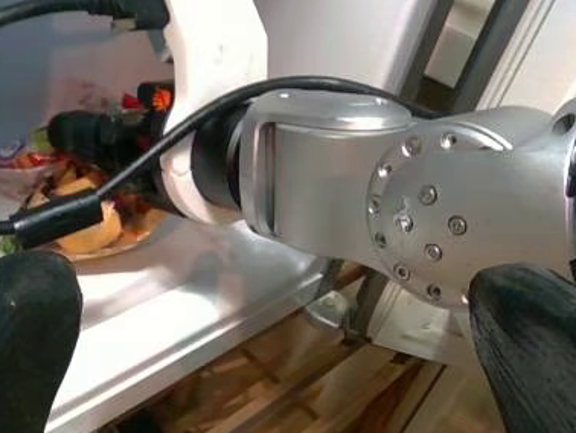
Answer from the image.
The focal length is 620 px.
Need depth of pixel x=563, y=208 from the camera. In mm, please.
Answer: 151 mm.
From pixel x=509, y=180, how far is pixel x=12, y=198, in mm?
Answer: 254 mm.
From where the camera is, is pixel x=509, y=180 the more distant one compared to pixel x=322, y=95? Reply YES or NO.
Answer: NO.
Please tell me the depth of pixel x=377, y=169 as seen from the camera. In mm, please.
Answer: 189 mm.
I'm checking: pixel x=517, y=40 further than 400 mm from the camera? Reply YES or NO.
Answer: NO.
